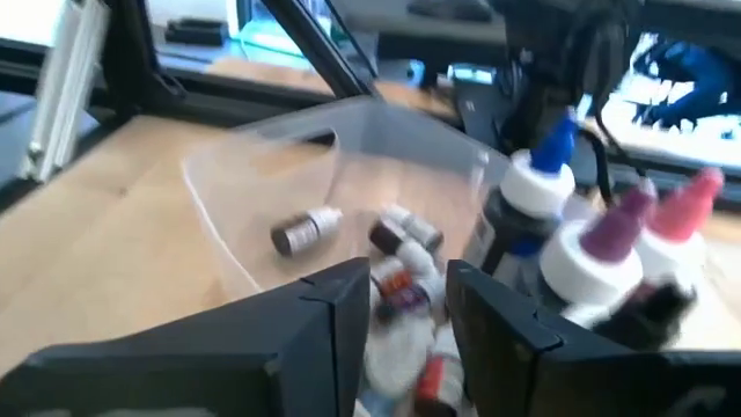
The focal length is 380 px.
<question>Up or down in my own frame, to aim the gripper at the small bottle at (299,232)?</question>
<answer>Down.</answer>
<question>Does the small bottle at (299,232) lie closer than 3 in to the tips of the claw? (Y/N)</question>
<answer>N.</answer>
